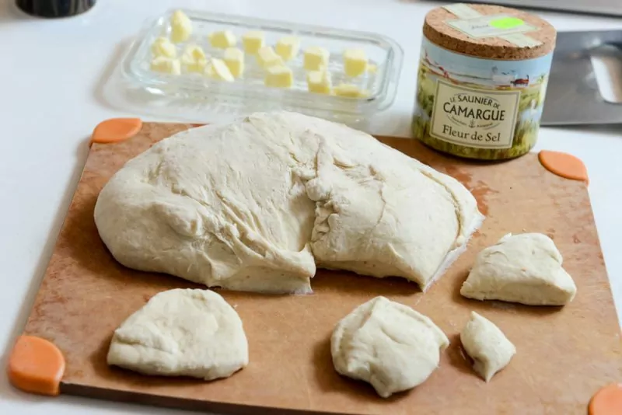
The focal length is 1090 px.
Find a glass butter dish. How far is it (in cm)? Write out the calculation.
Pixel: (252, 81)
Endpoints: (114, 72), (399, 72)
Apparent span = 399 - 114 = 285 px
Actual span ≈ 19.2 cm
Distance from the camera = focal length × actual span / apparent span = 1090 × 19.2 / 285 = 73.4 cm
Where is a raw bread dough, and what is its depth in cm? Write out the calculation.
Pixel: (281, 205)
Endpoints: (98, 202), (480, 214)
Apparent span = √((480 - 98)² + (214 - 202)²) = 382 px
Actual span ≈ 20.6 cm
Distance from the camera = focal length × actual span / apparent span = 1090 × 20.6 / 382 = 58.8 cm
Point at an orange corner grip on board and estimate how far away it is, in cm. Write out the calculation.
Pixel: (36, 366)
Endpoints: (17, 339), (56, 395)
Apparent span = √((56 - 17)² + (395 - 339)²) = 68 px
Actual span ≈ 3.3 cm
Distance from the camera = focal length × actual span / apparent span = 1090 × 3.3 / 68 = 52.9 cm
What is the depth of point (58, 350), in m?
0.534
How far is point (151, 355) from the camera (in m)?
0.523
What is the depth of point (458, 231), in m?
0.607
